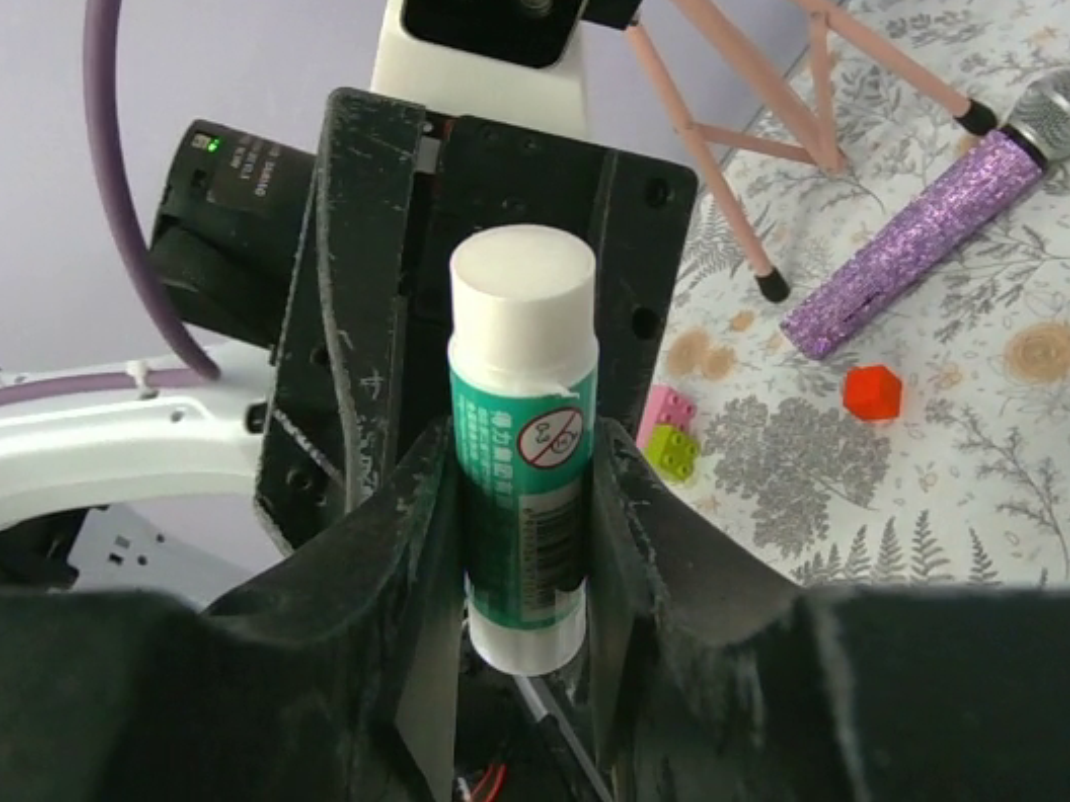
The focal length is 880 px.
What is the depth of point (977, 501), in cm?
47.0
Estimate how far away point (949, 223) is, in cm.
54.8
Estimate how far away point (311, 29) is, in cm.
72.8
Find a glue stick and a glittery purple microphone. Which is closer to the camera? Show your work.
Glue stick: at (525, 349), depth ≈ 10.4 cm
Glittery purple microphone: at (1068, 110), depth ≈ 51.1 cm
Comparison: 10.4 < 51.1
Closer: glue stick
